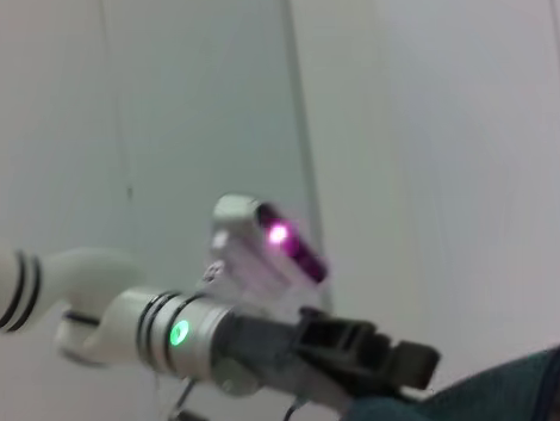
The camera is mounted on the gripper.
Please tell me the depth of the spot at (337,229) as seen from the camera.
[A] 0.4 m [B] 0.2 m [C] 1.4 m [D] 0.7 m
C

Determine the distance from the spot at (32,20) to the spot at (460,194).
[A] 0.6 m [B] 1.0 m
B

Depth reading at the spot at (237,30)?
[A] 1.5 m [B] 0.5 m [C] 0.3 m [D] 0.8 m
A

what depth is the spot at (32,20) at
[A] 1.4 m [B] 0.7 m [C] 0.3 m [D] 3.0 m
A

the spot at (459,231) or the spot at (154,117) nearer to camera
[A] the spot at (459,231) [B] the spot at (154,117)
A

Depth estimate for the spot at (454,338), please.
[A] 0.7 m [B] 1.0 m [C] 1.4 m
B

